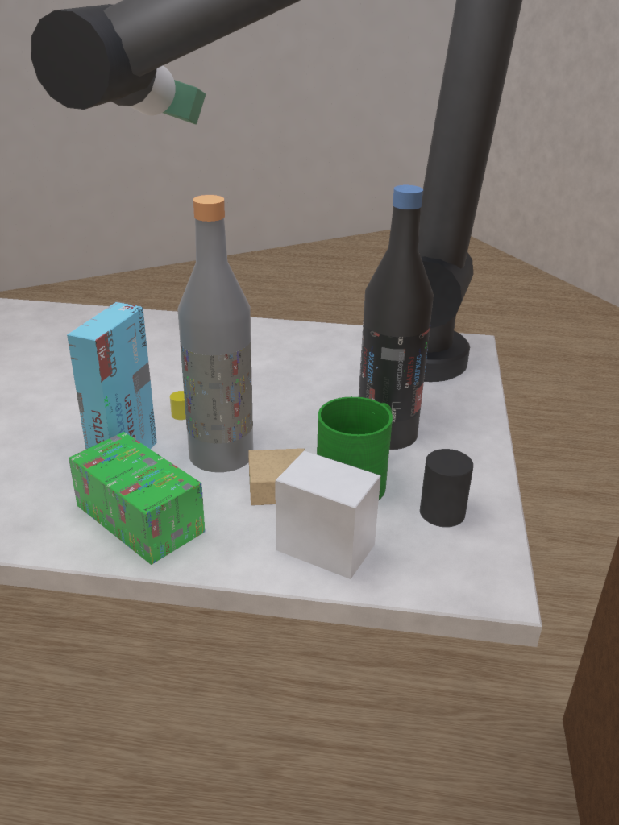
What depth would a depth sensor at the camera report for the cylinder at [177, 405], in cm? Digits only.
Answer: 94.8
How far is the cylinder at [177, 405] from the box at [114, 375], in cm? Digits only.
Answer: 16.1
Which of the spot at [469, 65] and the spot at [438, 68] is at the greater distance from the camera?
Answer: spot at [438, 68]
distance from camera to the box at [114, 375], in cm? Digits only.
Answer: 79.5
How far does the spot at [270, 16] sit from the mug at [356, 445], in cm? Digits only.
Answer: 332.6
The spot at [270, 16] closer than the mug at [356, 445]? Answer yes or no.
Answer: no
